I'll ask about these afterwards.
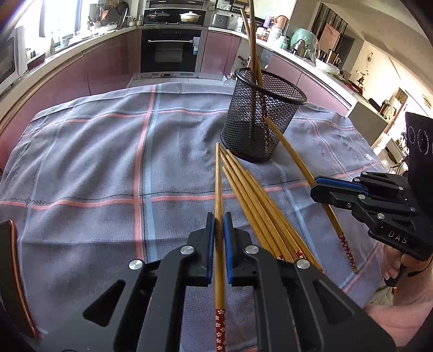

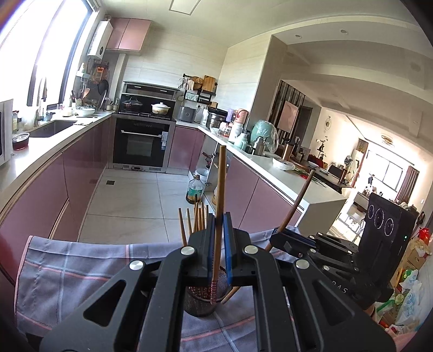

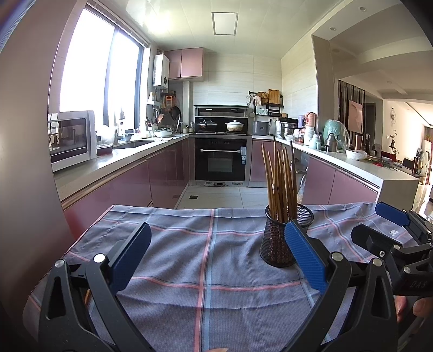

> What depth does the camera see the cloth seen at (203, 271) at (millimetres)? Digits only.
251
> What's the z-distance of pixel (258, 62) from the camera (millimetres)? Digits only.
2437
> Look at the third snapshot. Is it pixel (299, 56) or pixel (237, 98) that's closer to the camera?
pixel (299, 56)
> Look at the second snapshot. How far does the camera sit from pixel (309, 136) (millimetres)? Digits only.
4202
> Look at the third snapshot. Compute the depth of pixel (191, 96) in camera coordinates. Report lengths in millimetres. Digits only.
2682
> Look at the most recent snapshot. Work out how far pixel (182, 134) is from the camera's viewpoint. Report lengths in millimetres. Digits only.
2348
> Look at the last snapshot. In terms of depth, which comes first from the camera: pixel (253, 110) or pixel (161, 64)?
pixel (161, 64)
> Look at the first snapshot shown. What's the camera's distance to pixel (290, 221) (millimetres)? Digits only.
170
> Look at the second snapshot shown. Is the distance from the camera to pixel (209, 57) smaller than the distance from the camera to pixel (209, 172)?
No.
